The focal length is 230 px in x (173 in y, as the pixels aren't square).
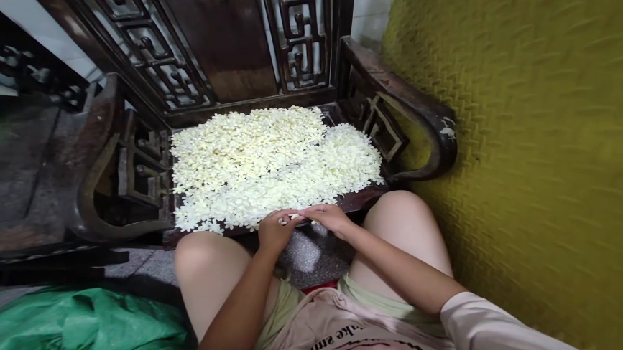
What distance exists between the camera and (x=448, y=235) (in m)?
0.473

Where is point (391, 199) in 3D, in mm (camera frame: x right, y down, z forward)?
(160, 66, 458)

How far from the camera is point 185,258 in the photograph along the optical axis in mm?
366

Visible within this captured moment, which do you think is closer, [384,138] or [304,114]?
[384,138]

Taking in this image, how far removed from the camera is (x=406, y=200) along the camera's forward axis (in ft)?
1.447

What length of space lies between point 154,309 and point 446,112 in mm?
780

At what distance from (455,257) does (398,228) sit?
0.178m

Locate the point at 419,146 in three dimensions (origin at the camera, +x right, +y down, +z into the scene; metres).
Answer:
(0.247, -0.083, 0.539)

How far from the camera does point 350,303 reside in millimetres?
361

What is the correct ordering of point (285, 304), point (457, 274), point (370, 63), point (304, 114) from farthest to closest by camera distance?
1. point (304, 114)
2. point (370, 63)
3. point (457, 274)
4. point (285, 304)

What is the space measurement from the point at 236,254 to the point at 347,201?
0.310 metres

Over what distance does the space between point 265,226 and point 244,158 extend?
289 mm

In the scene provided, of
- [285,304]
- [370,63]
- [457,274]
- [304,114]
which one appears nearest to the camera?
[285,304]

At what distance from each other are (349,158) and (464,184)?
10.44 inches

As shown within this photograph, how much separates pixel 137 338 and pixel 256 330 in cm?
28.6

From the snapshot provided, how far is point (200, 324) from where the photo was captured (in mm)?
330

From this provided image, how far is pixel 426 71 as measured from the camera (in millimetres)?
469

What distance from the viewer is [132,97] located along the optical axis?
0.578 m

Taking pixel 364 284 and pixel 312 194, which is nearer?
pixel 364 284

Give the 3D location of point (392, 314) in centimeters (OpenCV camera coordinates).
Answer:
(12.7, 29.0, 33.5)

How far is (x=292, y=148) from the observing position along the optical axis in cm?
64.1

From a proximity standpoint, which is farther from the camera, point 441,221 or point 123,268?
point 123,268

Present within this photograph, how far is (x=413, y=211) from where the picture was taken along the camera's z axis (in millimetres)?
421
